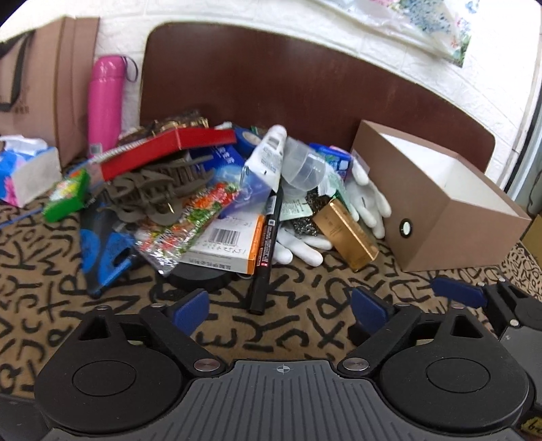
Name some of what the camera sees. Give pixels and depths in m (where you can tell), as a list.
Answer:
- black marker (268, 244): 0.237 m
- open brown box (440, 210): 0.244 m
- letter-patterned cloth (51, 305)
- red box (169, 151): 0.182 m
- gold box (346, 234): 0.274 m

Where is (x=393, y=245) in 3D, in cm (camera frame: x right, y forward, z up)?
(15.7, 32.8, -2.1)

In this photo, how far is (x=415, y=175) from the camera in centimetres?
28.7

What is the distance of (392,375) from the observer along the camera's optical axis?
5.3 centimetres

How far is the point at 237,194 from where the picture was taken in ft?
0.73

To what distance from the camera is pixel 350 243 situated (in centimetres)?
27.4

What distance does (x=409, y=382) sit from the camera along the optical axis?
0.05 m

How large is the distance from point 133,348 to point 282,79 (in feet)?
1.41

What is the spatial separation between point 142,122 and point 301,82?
291 mm

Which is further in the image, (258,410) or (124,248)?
(124,248)

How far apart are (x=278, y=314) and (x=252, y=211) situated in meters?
0.11

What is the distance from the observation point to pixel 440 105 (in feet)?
1.40

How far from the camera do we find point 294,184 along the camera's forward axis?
0.869 feet

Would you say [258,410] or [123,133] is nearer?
[258,410]

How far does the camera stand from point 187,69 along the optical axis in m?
0.34

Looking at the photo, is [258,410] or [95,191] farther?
[95,191]

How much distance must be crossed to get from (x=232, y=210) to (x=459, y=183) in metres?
0.55

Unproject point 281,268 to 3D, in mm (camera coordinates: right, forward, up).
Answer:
(1, 258, -40)
